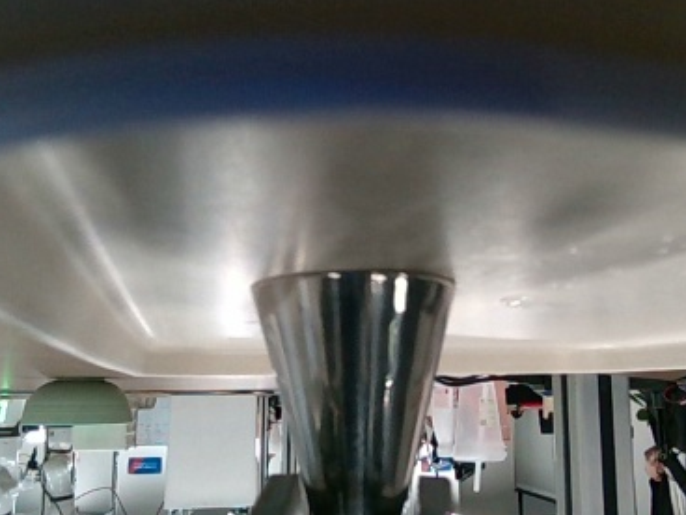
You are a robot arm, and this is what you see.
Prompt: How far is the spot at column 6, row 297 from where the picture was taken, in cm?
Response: 12.1 cm

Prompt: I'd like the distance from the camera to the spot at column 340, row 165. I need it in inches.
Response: 2.7 in

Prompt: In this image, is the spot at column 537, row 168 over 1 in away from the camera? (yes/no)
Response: yes

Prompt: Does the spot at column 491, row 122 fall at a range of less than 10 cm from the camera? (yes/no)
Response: yes

